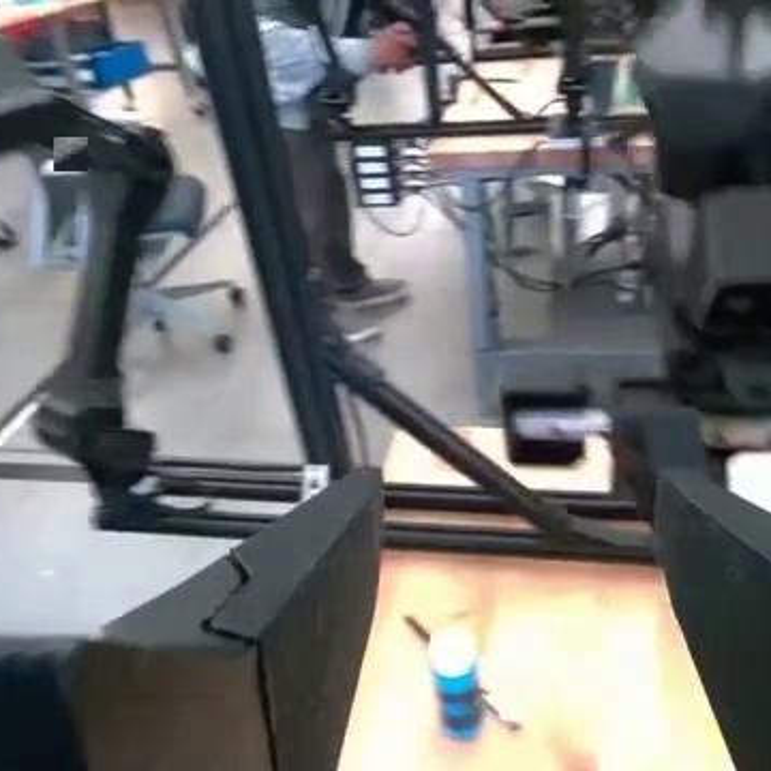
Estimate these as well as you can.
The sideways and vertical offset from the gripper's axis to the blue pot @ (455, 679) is 2 centimetres left and 31 centimetres down.
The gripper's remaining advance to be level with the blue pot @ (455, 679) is 28 centimetres.
